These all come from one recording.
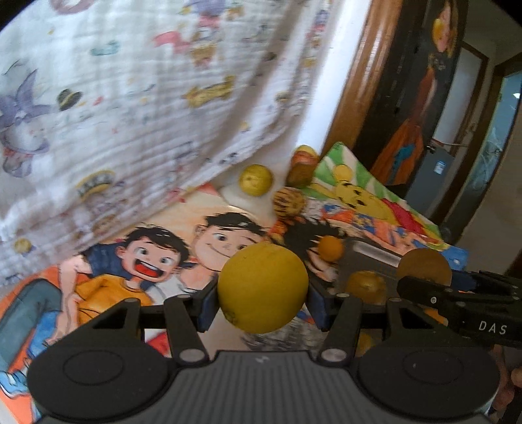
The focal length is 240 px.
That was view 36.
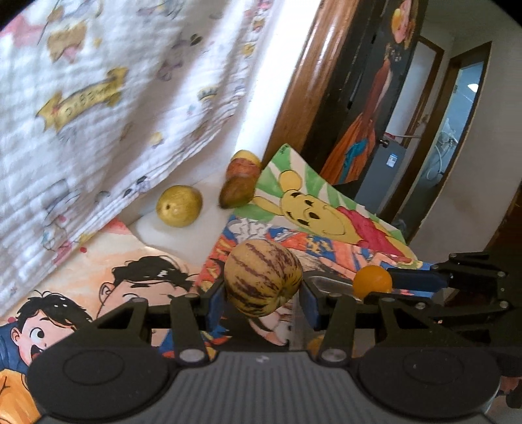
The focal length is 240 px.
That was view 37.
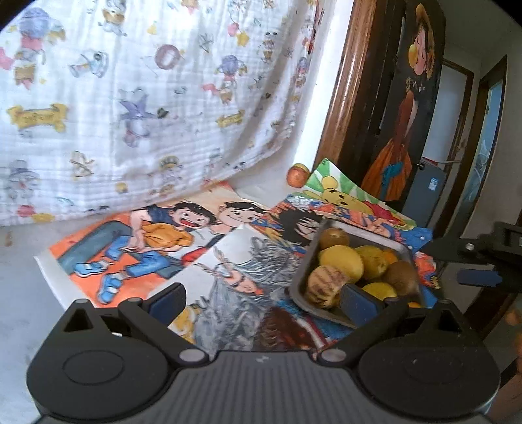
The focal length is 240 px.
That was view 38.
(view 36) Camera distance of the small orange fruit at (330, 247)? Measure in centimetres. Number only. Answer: 31.1
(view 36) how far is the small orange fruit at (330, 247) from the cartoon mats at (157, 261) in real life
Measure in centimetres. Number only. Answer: 21.4
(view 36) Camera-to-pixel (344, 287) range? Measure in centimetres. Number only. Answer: 27.1
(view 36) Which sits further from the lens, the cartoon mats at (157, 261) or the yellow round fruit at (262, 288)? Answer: cartoon mats
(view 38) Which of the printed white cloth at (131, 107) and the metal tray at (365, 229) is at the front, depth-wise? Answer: printed white cloth
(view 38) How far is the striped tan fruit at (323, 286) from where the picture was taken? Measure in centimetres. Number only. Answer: 25.6
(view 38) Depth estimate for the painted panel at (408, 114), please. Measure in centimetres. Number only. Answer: 101.6
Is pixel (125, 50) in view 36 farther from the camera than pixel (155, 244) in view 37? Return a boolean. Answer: false
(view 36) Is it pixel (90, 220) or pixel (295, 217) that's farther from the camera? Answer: pixel (295, 217)
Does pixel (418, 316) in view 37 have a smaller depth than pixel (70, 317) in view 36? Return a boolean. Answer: true
